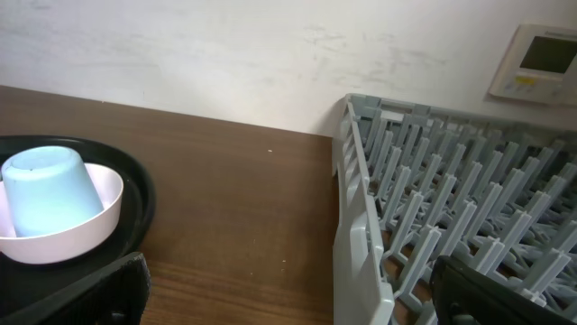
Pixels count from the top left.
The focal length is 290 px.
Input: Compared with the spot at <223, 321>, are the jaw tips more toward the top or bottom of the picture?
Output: Top.
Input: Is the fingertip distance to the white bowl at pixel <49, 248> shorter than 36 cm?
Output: Yep
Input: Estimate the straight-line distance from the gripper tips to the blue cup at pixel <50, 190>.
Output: Approximately 26.3 cm.
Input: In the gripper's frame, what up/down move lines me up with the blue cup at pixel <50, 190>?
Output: Down 5.8 cm.
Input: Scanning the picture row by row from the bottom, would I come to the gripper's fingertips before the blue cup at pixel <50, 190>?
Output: Yep.
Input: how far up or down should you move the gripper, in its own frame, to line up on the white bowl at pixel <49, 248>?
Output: Down 11.1 cm.
